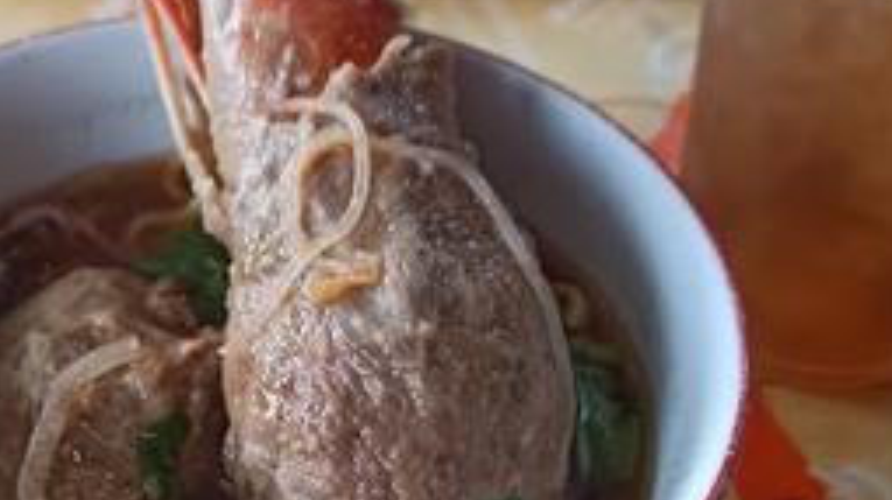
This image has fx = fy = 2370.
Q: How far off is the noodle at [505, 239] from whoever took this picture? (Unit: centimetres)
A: The camera sees the noodle at [505, 239] at a depth of 40.0 cm.
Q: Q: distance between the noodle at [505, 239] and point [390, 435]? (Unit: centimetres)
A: The distance separating the noodle at [505, 239] and point [390, 435] is roughly 4.2 cm.
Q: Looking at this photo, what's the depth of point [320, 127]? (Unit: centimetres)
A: In camera coordinates, point [320, 127] has a depth of 40.3 cm.
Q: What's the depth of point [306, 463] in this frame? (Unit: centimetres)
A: The camera is separated from point [306, 463] by 38.8 cm.
